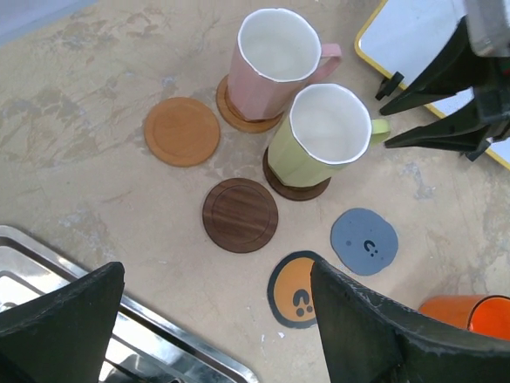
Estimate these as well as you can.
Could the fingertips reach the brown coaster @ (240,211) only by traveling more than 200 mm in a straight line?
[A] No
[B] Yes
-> B
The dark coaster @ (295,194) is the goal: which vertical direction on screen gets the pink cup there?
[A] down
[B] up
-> A
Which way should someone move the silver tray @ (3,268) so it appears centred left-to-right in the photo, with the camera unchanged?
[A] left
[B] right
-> B
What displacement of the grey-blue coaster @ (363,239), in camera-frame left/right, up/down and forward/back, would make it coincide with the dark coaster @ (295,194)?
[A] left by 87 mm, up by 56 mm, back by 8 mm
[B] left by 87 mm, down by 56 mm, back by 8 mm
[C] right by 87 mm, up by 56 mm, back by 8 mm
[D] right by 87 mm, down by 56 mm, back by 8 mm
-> A
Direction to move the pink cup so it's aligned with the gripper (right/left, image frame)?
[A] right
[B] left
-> B
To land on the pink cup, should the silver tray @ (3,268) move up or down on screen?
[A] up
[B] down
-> A
